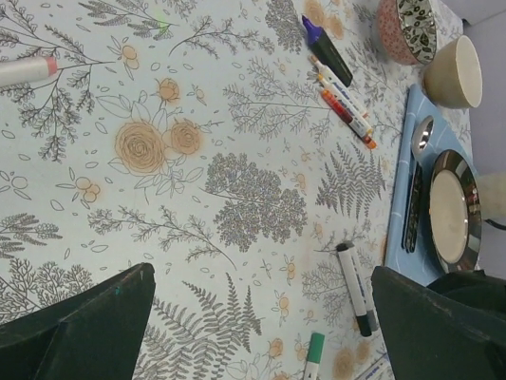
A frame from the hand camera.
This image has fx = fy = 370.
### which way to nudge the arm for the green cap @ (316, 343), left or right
right

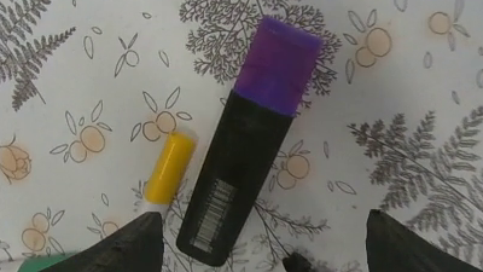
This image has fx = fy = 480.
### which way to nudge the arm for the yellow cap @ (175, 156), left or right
left

